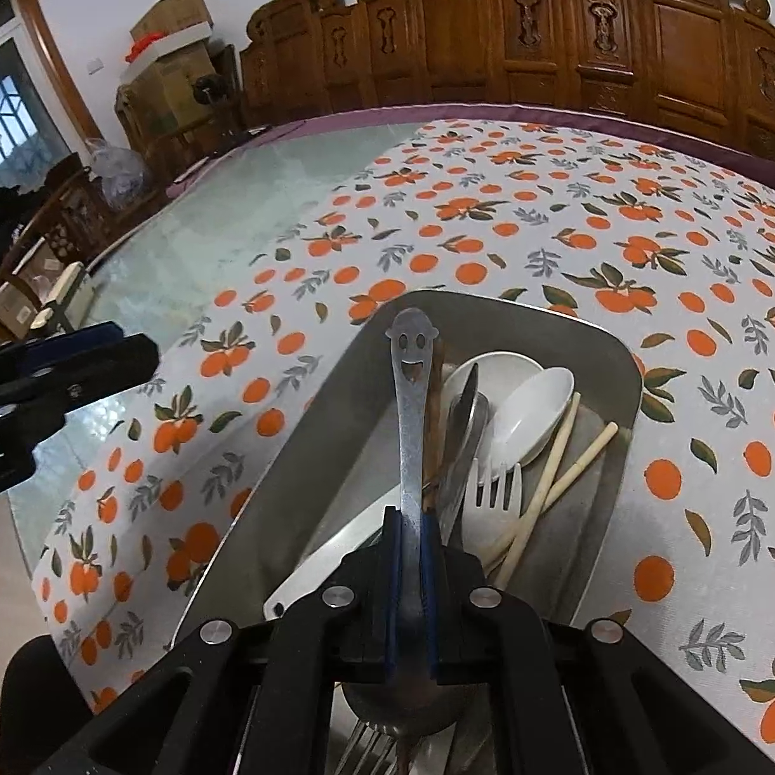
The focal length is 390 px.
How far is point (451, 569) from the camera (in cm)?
9.3
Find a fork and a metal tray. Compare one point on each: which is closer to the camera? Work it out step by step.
Fork: at (487, 518), depth ≈ 15.9 cm
Metal tray: at (339, 458), depth ≈ 18.7 cm
Compare the depths: 15.9 < 18.7
Answer: fork
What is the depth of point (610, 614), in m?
0.138
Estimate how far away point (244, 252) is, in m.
0.371
